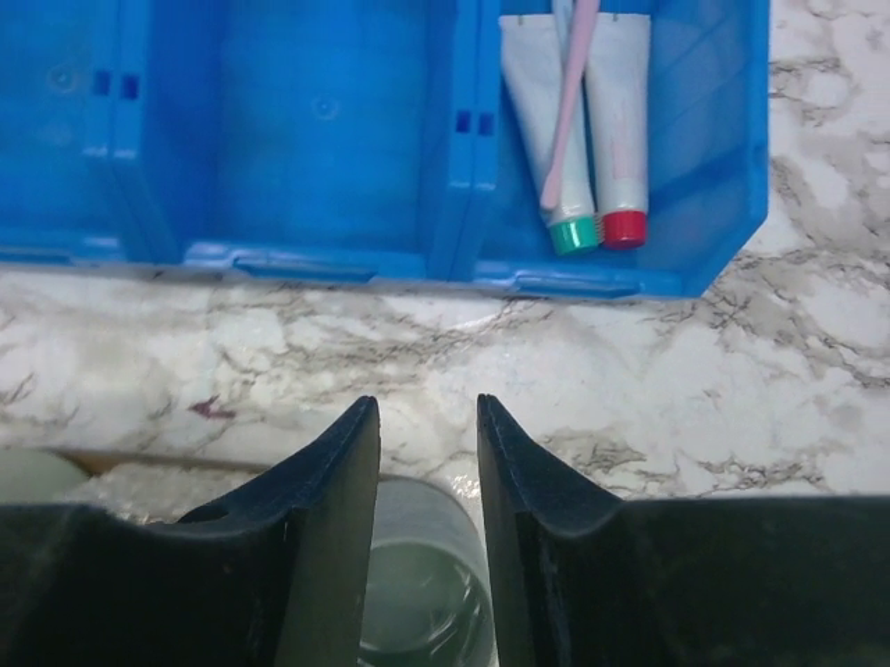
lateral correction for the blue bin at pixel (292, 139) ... Left 9.2 cm.
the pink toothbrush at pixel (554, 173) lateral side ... Right.
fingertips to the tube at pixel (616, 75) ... 30.5 cm.
